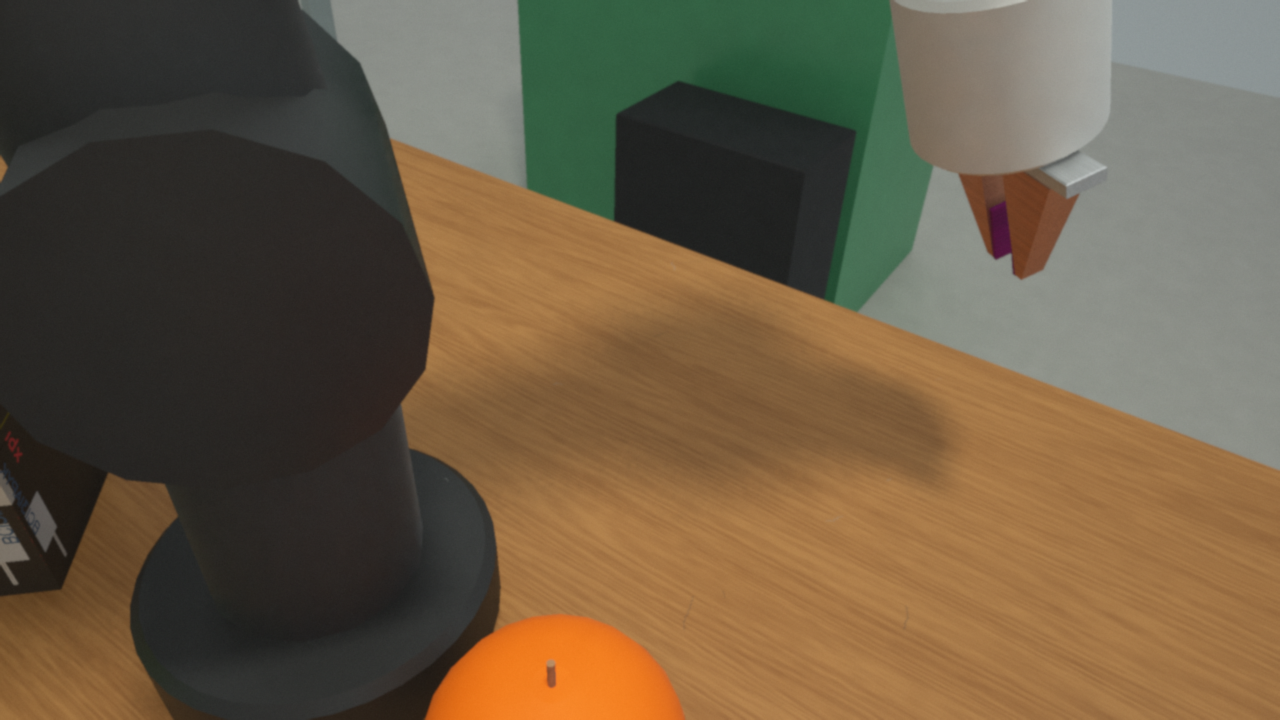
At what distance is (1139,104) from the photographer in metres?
3.346

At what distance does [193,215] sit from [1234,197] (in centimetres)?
325.5

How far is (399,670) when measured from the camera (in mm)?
302

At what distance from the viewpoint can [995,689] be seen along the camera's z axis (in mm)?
342

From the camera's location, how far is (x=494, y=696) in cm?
25.1

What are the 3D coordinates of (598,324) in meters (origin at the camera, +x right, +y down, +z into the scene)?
(-0.024, -0.021, 0.521)

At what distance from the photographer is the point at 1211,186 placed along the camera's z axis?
2818 mm

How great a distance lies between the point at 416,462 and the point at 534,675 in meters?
0.147

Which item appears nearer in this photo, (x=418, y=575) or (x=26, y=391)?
(x=26, y=391)

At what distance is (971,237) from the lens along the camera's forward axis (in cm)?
251.1

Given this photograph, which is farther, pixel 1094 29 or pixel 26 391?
pixel 1094 29

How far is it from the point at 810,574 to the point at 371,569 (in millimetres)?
183

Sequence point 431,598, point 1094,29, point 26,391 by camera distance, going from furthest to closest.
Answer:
point 431,598
point 1094,29
point 26,391

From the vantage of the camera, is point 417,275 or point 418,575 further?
point 418,575

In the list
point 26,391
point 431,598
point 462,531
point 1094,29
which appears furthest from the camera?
point 462,531

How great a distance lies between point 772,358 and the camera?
1.644 ft

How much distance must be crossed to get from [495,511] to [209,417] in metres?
0.194

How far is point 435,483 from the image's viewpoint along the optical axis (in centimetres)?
36.9

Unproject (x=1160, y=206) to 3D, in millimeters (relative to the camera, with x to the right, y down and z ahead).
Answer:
(1577, -465, 2698)

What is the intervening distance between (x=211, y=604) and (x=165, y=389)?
138 mm

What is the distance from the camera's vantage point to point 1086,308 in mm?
2246

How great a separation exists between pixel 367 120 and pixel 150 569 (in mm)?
197

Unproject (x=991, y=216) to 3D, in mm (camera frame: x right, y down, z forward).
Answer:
(142, -58, 359)
